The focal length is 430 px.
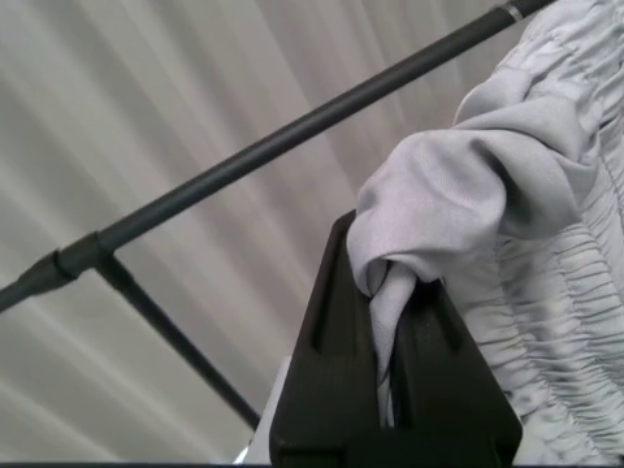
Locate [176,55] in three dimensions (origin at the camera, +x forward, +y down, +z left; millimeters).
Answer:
(921, -386, 292)

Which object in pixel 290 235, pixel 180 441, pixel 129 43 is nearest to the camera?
pixel 129 43

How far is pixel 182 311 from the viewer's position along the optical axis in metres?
1.206

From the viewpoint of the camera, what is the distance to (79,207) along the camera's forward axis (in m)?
1.004

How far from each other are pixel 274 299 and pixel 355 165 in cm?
46.3

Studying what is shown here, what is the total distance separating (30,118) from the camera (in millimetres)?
902

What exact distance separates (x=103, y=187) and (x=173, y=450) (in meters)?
0.946

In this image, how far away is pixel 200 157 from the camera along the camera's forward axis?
1.040m

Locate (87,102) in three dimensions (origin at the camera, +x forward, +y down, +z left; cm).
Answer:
(91.7, -28.1, 47.6)

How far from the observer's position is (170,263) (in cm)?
113.9

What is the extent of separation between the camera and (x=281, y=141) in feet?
1.569

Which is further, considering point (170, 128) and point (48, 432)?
point (48, 432)

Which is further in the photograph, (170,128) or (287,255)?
(287,255)

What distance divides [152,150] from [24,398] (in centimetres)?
78.6

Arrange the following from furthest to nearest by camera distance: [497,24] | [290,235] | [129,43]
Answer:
[290,235] → [129,43] → [497,24]

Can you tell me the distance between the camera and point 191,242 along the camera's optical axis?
1.126 metres

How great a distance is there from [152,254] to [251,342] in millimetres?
420

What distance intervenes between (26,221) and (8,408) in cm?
57.1

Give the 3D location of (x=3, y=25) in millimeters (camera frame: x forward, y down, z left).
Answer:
(821, -395, 582)

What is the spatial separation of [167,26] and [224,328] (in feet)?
2.674

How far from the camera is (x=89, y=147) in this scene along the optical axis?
3.135 ft

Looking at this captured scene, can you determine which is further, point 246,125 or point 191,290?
point 191,290

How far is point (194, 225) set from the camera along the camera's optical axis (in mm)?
1107
